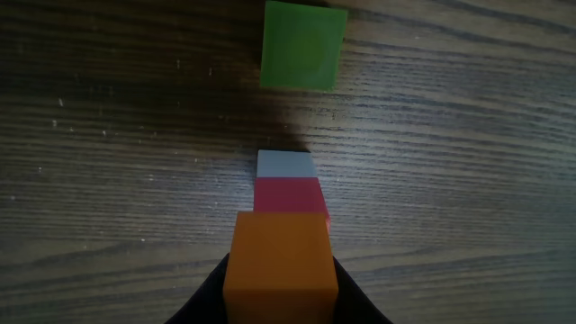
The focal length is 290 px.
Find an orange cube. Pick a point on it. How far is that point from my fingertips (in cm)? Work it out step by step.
Where the fingertips would meet: at (282, 270), depth ~ 9.6 cm
Orange cube: at (281, 283), depth ~ 6.7 cm
Forward = object depth - fingertip depth = 6.7 - 9.6 = -2.9 cm
Right of the fingertips ~ 0.0 cm
Down from the fingertips ~ -0.8 cm
Total distance = sqrt(forward**2 + right**2 + down**2) = sqrt((-2.9)**2 + 0.0**2 + (-0.8)**2) = 3.0 cm
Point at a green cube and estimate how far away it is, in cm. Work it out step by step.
Position in the image: (304, 28)
Edge pixels: (263, 43), (340, 49)
Size in the image = sqrt((340 - 263)**2 + (49 - 43)**2) = 77 px
True size ~ 2.4 cm
Depth = focal length * true size / size in the image = 290 * 2.4 / 77 = 9.0 cm
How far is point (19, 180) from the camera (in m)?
0.139
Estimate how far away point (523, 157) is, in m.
0.151
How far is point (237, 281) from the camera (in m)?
0.068
